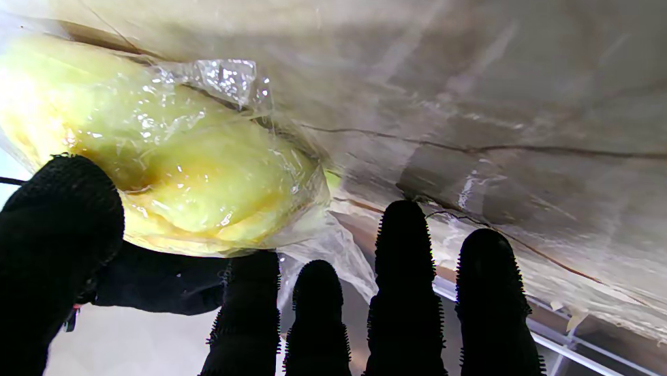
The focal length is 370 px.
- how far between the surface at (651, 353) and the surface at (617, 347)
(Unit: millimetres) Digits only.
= 32
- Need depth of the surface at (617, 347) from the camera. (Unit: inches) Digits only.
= 16.5
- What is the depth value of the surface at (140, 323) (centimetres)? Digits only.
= 73.4
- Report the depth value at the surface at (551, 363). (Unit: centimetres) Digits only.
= 45.9
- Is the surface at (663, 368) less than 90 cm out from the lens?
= Yes.
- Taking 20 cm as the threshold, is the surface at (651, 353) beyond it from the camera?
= Yes.
